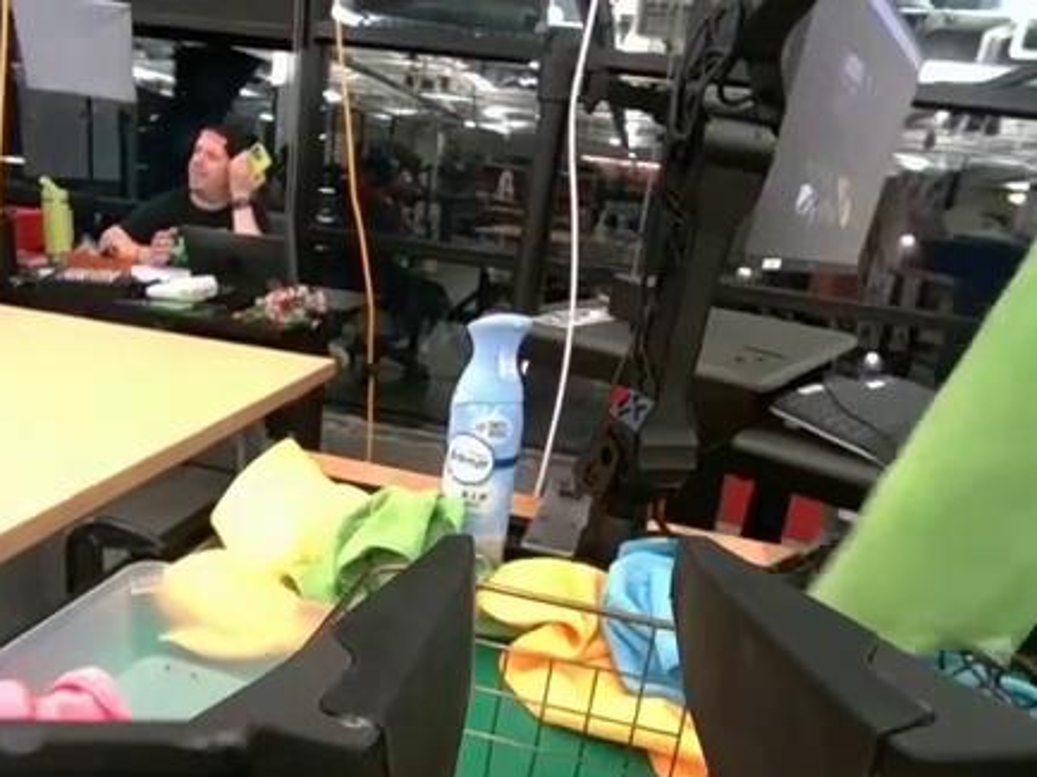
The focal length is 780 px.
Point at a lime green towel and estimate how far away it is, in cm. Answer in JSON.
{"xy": [405, 517], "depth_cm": 57.3}
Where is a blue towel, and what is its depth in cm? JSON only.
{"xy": [636, 586], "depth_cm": 60.4}
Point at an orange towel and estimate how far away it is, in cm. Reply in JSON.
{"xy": [557, 665], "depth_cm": 55.7}
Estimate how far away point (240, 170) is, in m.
2.52
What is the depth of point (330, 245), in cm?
342.7
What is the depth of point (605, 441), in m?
0.70
